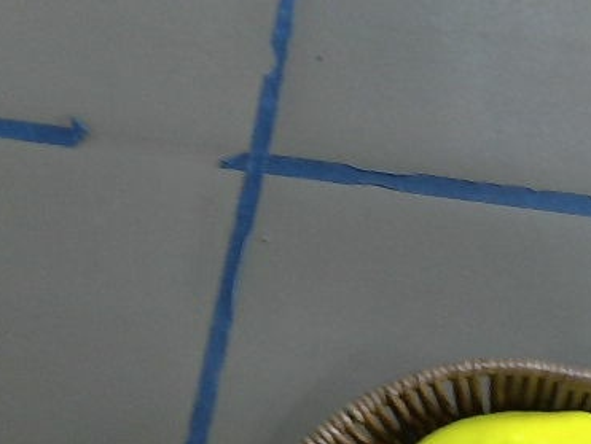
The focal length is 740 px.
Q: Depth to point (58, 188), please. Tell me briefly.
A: The depth is 0.376 metres.
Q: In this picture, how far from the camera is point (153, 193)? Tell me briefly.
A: Depth: 0.368 metres.
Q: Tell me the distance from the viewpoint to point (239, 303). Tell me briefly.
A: The camera is 0.350 metres from point (239, 303).
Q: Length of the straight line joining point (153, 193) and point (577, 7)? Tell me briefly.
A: Estimated: 0.228 metres.
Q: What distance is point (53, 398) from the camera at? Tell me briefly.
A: I'd estimate 0.355 metres.
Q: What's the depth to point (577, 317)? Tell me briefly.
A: Maybe 0.325 metres.
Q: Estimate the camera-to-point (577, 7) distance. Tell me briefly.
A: The depth is 0.356 metres.
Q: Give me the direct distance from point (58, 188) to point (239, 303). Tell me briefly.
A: Straight line: 0.108 metres.
